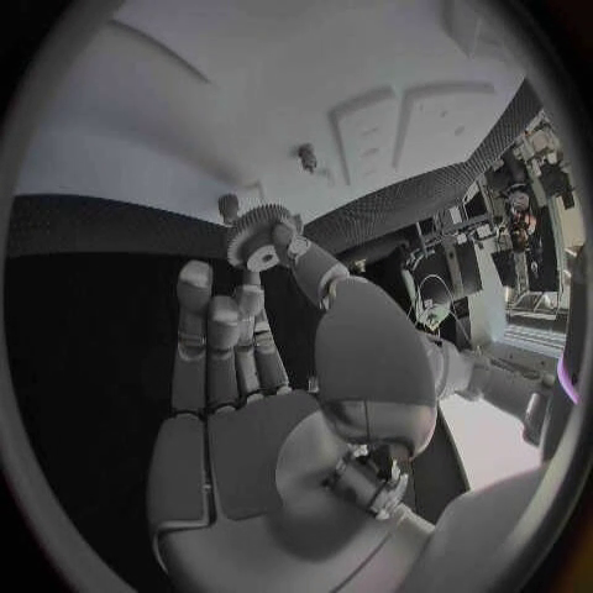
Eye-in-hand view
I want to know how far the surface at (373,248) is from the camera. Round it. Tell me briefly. Approximately 129 centimeters.
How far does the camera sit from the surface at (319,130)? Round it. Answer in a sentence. I'd estimate 11 centimeters.
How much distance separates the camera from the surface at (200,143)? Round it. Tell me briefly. 9 centimeters, roughly.
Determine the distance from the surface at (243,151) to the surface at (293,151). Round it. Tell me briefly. Roughly 4 centimeters in a straight line.
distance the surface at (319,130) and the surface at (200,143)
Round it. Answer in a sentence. The distance is about 9 centimeters.
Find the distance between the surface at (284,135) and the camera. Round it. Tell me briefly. Depth: 11 centimeters.
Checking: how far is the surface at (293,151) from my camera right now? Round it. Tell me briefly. Estimated at 13 centimeters.
